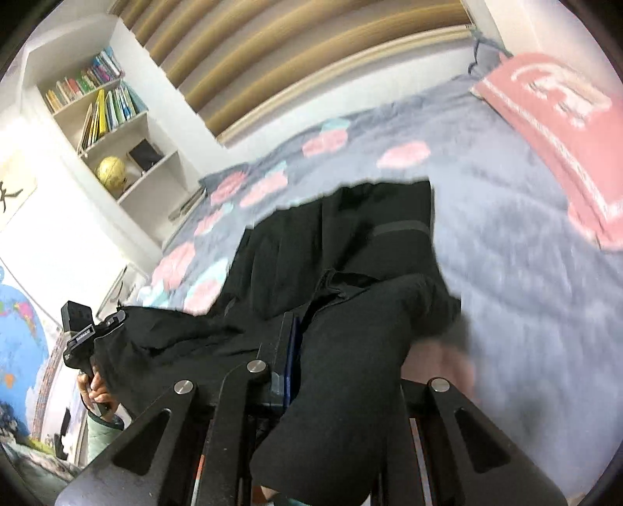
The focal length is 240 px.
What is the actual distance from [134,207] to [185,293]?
2.931 feet

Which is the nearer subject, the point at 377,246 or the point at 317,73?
the point at 377,246

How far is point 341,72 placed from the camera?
772 mm

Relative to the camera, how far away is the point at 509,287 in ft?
0.744

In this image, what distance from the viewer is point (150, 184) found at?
1.245m

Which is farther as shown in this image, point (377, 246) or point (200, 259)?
point (200, 259)

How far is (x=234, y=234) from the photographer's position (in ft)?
2.582

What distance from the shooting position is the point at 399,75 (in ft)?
2.413

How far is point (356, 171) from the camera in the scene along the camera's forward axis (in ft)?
2.106

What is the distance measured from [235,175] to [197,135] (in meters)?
0.357

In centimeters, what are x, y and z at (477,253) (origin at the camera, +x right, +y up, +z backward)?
(24.5, 0.8, -28.8)

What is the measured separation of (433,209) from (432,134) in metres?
0.348

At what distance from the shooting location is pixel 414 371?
235 millimetres

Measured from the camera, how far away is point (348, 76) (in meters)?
0.798

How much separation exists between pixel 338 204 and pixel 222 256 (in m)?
0.452

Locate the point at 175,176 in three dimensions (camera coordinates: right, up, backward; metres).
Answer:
(-0.953, 0.584, -1.420)

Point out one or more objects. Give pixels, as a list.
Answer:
- pink pillow (553, 117)

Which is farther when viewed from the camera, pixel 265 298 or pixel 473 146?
pixel 473 146
